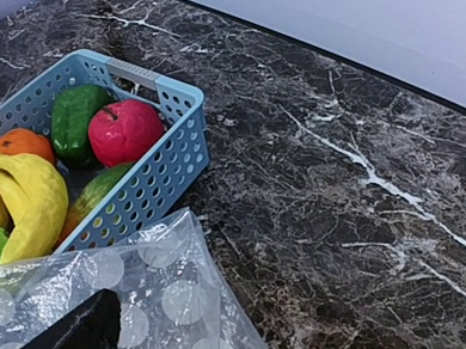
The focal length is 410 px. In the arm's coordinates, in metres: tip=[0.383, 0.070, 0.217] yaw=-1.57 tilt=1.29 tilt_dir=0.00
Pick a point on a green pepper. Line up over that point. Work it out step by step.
Green pepper: pixel (79, 102)
Going straight down, the gripper lands: below the picture
Error right in the picture ≈ -0.226 m
Error up in the picture ≈ 0.263 m
Picture right, in the arm's axes = (cos(yaw), sin(yaw)) = (cos(-1.57), sin(-1.57)) = (0.001, -1.000)
Picture up, in the arm's axes = (-sin(yaw), cos(yaw)) = (1.000, 0.001)
Move = error right × picture right + error up × picture up = -0.226 × (0.001, -1.000) + 0.263 × (1.000, 0.001) = (0.263, 0.226) m
Goal = tip + move = (0.383, 0.070) + (0.263, 0.226) = (0.646, 0.296) m
Length of the move = √(0.263² + 0.226²) = 0.347 m
Lined up already (within 0.02 m)? 0.347 ≥ 0.02, so no
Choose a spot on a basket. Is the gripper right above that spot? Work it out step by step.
Basket: pixel (166, 170)
Going straight down, the gripper lands: below the picture
Error right in the picture ≈ -0.112 m
Error up in the picture ≈ 0.187 m
Picture right, in the arm's axes = (cos(yaw), sin(yaw)) = (cos(-1.57), sin(-1.57)) = (0.001, -1.000)
Picture up, in the arm's axes = (-sin(yaw), cos(yaw)) = (1.000, 0.001)
Move = error right × picture right + error up × picture up = -0.112 × (0.001, -1.000) + 0.187 × (1.000, 0.001) = (0.187, 0.112) m
Goal = tip + move = (0.383, 0.070) + (0.187, 0.112) = (0.570, 0.182) m
Length of the move = √(0.187² + 0.112²) = 0.218 m
Lined up (within 0.02 m)? 0.218 ≥ 0.02, so no
